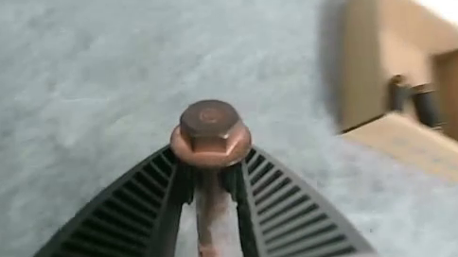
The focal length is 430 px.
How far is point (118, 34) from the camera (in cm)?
29.6
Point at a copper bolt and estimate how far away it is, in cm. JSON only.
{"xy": [212, 138], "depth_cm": 11.3}
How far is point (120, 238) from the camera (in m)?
0.090
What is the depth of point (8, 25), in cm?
26.0
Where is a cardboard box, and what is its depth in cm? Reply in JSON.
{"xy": [393, 36], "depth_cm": 46.7}
